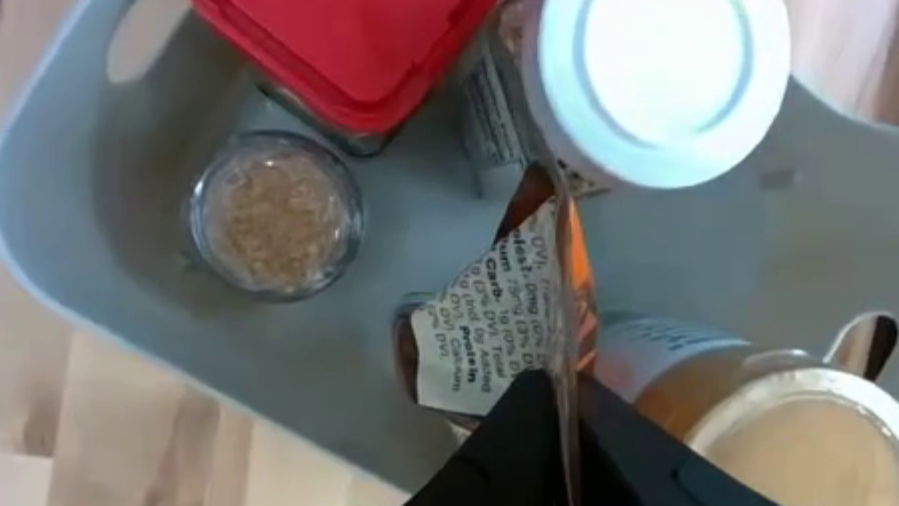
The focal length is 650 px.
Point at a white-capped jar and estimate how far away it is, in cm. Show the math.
Position in the image: (656, 51)
Endpoints: (522, 64), (790, 64)
Apparent span = 790 − 522 = 268 px
Actual span ≈ 4.6 cm
Distance = focal length × actual span ÷ apparent span = 650 × 4.6 ÷ 268 = 11.2 cm
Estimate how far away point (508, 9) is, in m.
0.12
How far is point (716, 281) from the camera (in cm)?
22.8
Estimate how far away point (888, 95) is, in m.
0.24
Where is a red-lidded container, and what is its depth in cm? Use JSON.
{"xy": [354, 17], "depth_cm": 11.7}
